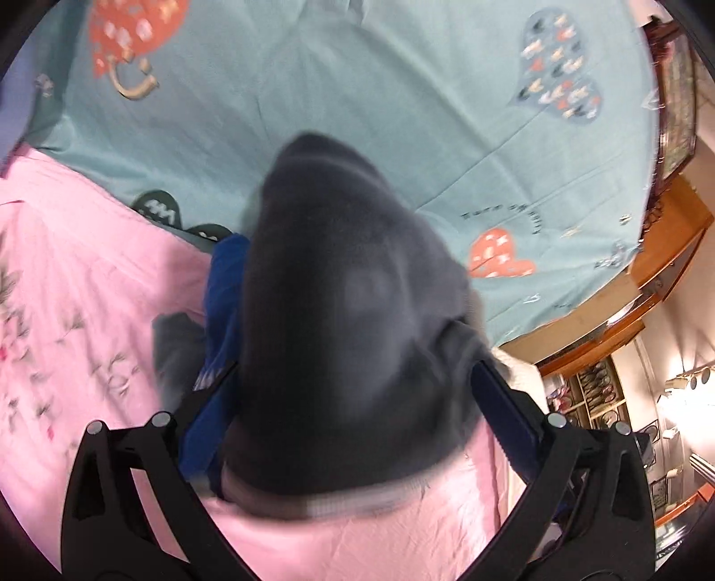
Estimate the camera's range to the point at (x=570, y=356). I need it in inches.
57.5 inches

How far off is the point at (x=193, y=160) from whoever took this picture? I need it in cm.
22.7 centimeters

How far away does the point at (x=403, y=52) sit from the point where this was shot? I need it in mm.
169 millimeters

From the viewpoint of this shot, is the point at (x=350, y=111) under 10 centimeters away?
no

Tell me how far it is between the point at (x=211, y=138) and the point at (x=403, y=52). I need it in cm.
19.2 centimeters

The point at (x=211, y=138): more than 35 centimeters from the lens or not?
no

